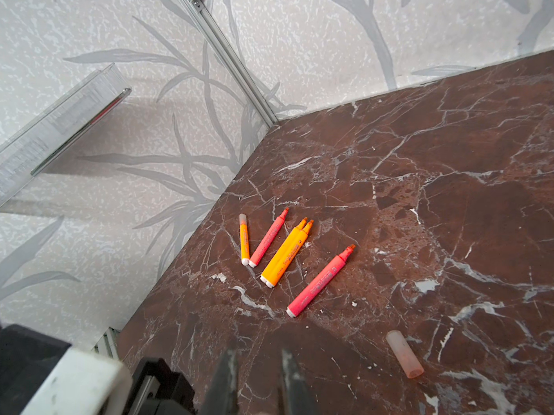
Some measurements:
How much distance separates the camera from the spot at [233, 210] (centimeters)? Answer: Depth: 64 cm.
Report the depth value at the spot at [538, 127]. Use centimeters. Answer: 34 cm.
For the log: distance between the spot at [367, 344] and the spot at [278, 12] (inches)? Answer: The distance is about 25 in.
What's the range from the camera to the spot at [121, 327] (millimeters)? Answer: It's roughly 648 mm from the lens.
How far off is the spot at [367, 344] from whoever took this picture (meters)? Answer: Depth: 0.29 m.
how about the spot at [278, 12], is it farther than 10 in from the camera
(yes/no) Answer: yes
